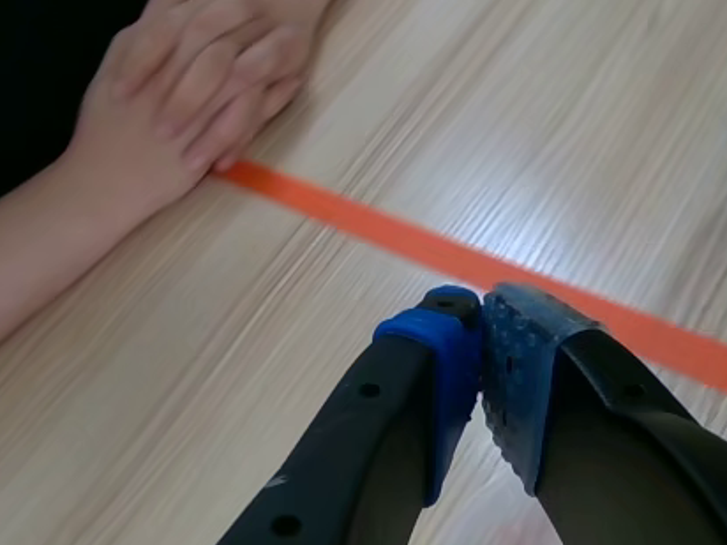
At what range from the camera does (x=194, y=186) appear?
451 millimetres

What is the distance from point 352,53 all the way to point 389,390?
0.42 meters

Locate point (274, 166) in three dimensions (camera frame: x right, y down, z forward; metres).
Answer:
(-0.055, -0.066, 0.439)

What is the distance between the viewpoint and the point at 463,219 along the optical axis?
1.168 feet

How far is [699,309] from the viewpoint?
0.912ft

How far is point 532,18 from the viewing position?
424 millimetres

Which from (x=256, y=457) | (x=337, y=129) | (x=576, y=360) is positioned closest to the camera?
(x=576, y=360)

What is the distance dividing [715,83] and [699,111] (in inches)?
0.82

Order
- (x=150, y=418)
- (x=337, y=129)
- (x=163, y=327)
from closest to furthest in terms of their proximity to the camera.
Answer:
(x=150, y=418)
(x=163, y=327)
(x=337, y=129)

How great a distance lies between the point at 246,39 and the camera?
426mm

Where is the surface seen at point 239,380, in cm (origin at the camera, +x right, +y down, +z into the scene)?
(-6.2, 5.4, 35.5)

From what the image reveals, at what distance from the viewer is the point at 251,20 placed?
430mm

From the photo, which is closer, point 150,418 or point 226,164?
point 150,418

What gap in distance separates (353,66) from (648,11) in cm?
18.8

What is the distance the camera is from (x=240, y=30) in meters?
0.42

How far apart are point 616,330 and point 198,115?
26.7 centimetres

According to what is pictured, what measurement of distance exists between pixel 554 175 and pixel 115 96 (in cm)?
25.8

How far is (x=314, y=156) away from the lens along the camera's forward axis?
429mm

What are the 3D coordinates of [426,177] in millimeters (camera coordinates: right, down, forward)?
(35, -53, 384)

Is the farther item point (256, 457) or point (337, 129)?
point (337, 129)

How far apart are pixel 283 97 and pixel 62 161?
13.8 cm

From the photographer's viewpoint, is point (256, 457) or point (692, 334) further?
point (256, 457)

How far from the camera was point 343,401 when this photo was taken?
0.09 meters
